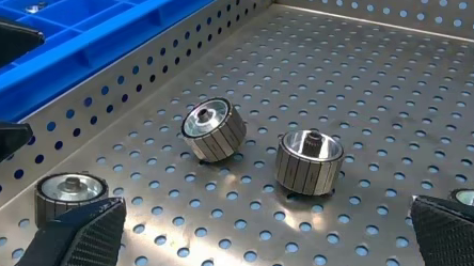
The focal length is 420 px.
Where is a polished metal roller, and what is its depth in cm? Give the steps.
Pixel: (62, 191)
Edge pixels: (36, 205), (97, 177)
Apparent size = √((97 - 36)² + (205 - 177)²) = 67 px
Physical size ≈ 3.7 cm
Depth = focal length × physical size / apparent size = 420 × 3.7 / 67 = 23.2 cm
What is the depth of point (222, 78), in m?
0.36
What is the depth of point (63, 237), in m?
0.07
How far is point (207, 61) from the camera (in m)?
0.38
